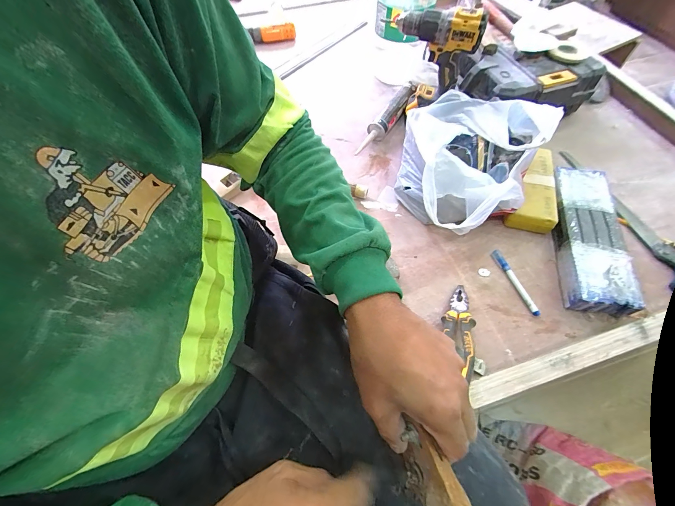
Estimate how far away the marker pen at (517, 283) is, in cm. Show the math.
Edges: (493, 251), (539, 316)
True size parallel to the image plane ≈ 15.2 cm
Size in pixels = √((539 - 493)² + (316 - 251)²) = 80 px
Focal length ≈ 300 px
Distance from the camera = focal length · true size / size in pixels = 300 · 15.2 / 80 = 57.0 cm
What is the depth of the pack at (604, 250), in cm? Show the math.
Edges: (570, 167), (606, 314)
True size parallel to the image plane ≈ 29.9 cm
Size in pixels = √((606 - 570)² + (314 - 167)²) = 151 px
Distance from the camera = focal length · true size / size in pixels = 300 · 29.9 / 151 = 59.4 cm
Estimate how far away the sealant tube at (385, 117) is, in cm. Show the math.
Edges: (415, 84), (355, 155)
True size parallel to the image plane ≈ 24.2 cm
Size in pixels = √((415 - 355)² + (155 - 84)²) = 93 px
Distance from the camera = focal length · true size / size in pixels = 300 · 24.2 / 93 = 78.1 cm
